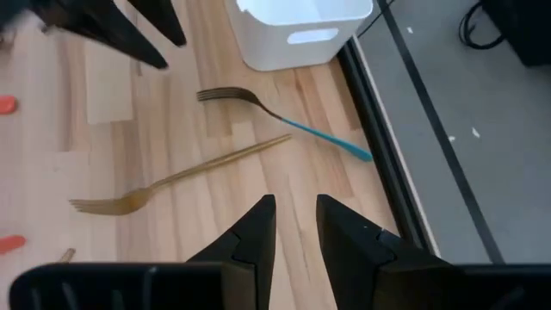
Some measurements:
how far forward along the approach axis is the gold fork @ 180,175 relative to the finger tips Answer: 15.1 centimeters ahead.
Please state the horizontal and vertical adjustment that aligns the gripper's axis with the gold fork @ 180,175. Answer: The in-plane displacement from the gripper axis to the gold fork @ 180,175 amounts to 10.1 centimeters to the left and 5.6 centimeters down.
